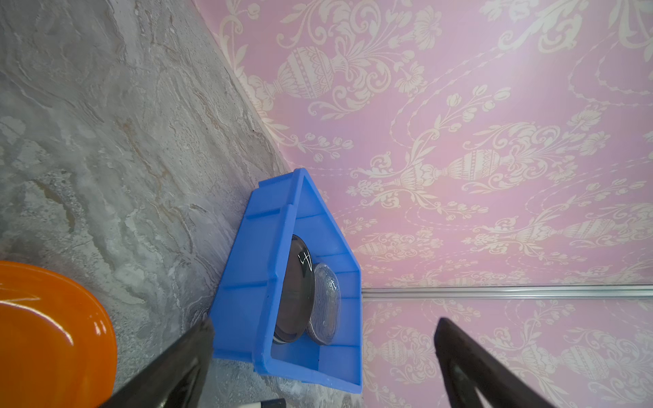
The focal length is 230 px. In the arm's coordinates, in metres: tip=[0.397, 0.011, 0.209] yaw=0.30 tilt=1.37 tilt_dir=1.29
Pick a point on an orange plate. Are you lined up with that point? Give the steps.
Orange plate: pixel (57, 336)
Going straight down, the gripper lands at: (67, 331)
Error right in the image ≈ -0.002 m
Error up in the image ≈ -0.003 m
Image right, in the arm's axes = (cos(yaw), sin(yaw)) = (cos(0.30), sin(0.30)) = (0.955, 0.296)
Image up, in the arm's axes = (-sin(yaw), cos(yaw)) = (-0.296, 0.955)
Move = error right × image right + error up × image up = -0.002 × (0.955, 0.296) + (-0.003) × (-0.296, 0.955) = (-0.001, -0.003) m
Goal = tip + move = (0.397, 0.011) + (-0.001, -0.003) = (0.396, 0.008) m
Length of the move = √((-0.001)² + (-0.003)²) = 0.003 m
Lined up (within 0.02 m)? 0.003 < 0.02, so yes
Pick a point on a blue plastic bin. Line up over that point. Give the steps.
Blue plastic bin: pixel (286, 210)
Going straight down, the gripper lands at: (67, 331)
Error right in the image ≈ 0.124 m
Error up in the image ≈ 0.126 m
Image right, in the arm's axes = (cos(yaw), sin(yaw)) = (cos(0.30), sin(0.30)) = (0.955, 0.296)
Image up, in the arm's axes = (-sin(yaw), cos(yaw)) = (-0.296, 0.955)
Move = error right × image right + error up × image up = 0.124 × (0.955, 0.296) + 0.126 × (-0.296, 0.955) = (0.081, 0.157) m
Goal = tip + move = (0.397, 0.011) + (0.081, 0.157) = (0.478, 0.168) m
Length of the move = √(0.081² + 0.157²) = 0.177 m
Already lined up (within 0.02 m)? 0.177 ≥ 0.02, so no
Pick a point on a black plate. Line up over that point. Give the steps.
Black plate: pixel (298, 293)
Going straight down, the gripper lands at: (67, 331)
Error right in the image ≈ 0.270 m
Error up in the image ≈ 0.054 m
Image right, in the arm's axes = (cos(yaw), sin(yaw)) = (cos(0.30), sin(0.30)) = (0.955, 0.296)
Image up, in the arm's axes = (-sin(yaw), cos(yaw)) = (-0.296, 0.955)
Move = error right × image right + error up × image up = 0.270 × (0.955, 0.296) + 0.054 × (-0.296, 0.955) = (0.242, 0.131) m
Goal = tip + move = (0.397, 0.011) + (0.242, 0.131) = (0.639, 0.142) m
Length of the move = √(0.242² + 0.131²) = 0.275 m
Already lined up (within 0.02 m)? 0.275 ≥ 0.02, so no
